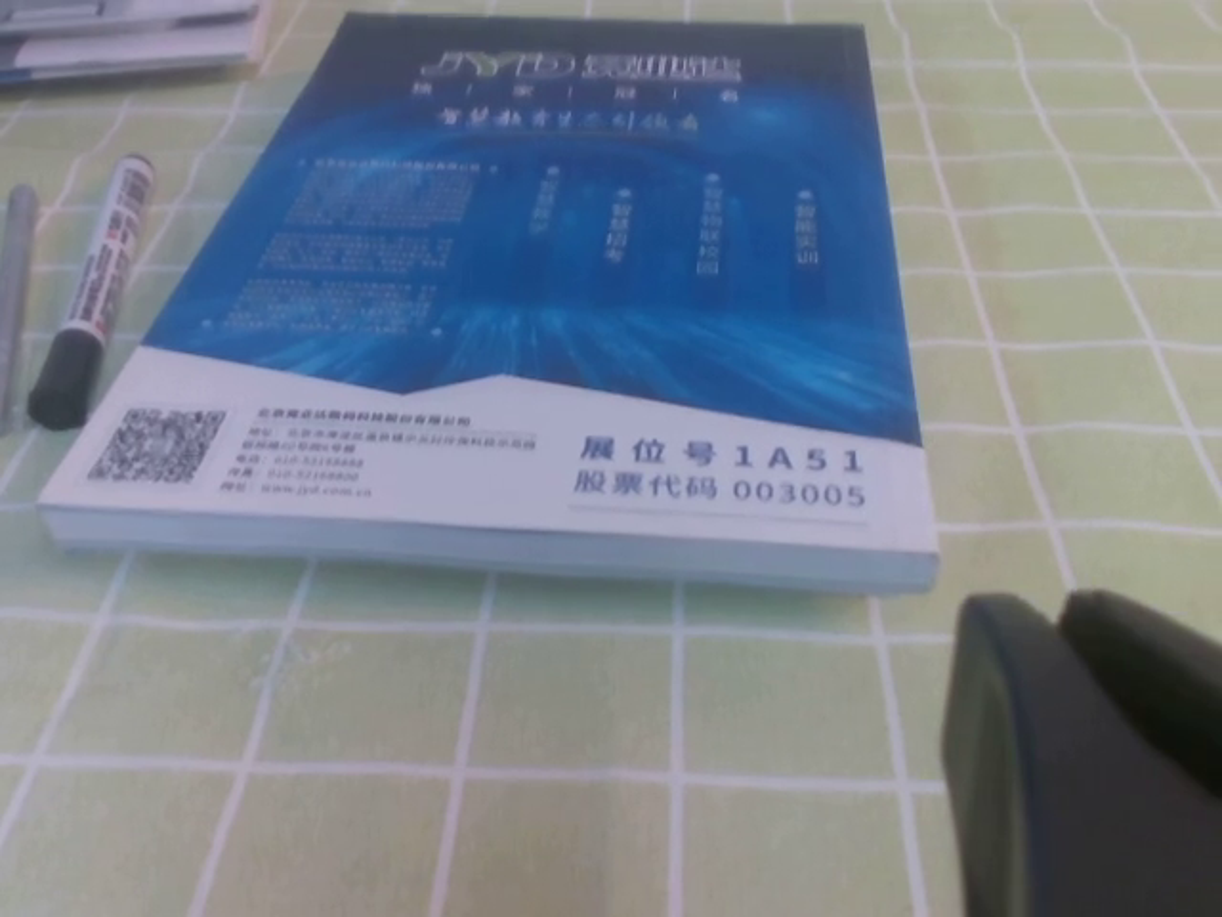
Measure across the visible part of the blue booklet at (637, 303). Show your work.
Physical span ≈ 21.0 cm
Edge pixels: (171, 293), (903, 310)
Apparent span = √((903 - 171)² + (310 - 293)²) = 732 px
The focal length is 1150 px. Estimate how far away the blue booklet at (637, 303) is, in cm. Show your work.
Distance = focal length · physical span / apparent span = 1150 · 21.0 / 732 = 33.0 cm
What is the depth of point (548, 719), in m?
0.264
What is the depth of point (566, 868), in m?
0.238
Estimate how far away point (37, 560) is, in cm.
30.6
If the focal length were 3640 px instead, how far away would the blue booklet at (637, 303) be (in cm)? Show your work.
Distance = focal length · physical span / apparent span = 3640 · 21.0 / 732 = 104.4 cm
